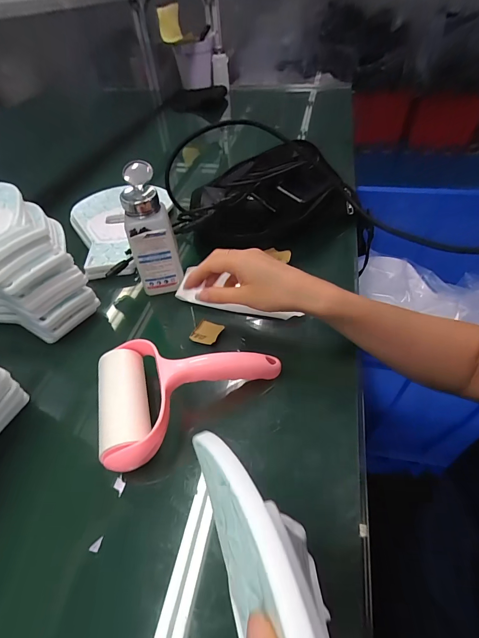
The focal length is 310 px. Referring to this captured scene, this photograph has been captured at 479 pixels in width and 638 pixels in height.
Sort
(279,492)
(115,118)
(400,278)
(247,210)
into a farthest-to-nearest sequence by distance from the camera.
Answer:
(115,118), (400,278), (247,210), (279,492)

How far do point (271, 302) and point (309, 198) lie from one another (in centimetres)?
23.6

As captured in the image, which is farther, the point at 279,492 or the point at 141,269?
the point at 141,269

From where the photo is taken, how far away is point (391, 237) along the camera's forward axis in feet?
2.646

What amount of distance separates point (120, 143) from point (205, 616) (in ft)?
4.858

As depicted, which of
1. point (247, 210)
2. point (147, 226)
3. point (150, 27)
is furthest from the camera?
point (150, 27)

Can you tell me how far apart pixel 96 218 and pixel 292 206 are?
1.085 feet

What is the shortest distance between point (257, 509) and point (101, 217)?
55.9cm

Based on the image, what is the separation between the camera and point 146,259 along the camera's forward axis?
384mm

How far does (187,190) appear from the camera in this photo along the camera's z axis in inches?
55.44

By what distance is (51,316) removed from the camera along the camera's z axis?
0.357 metres

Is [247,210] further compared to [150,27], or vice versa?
[150,27]

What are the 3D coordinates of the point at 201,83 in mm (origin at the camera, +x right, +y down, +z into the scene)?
(-135, -835, 1155)

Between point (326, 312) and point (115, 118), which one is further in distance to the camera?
point (115, 118)

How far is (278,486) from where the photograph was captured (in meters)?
0.256

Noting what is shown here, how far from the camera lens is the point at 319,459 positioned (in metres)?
0.274

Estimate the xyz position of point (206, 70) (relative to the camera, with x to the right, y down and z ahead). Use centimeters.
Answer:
(-11.0, -82.3, 108.3)

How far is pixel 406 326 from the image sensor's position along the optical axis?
314mm

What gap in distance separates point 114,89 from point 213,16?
0.404 meters

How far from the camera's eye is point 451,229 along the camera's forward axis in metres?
0.774

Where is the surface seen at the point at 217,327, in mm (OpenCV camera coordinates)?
(-26, 11, 377)

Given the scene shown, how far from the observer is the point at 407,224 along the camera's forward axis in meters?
0.788

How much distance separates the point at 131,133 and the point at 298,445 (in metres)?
1.367
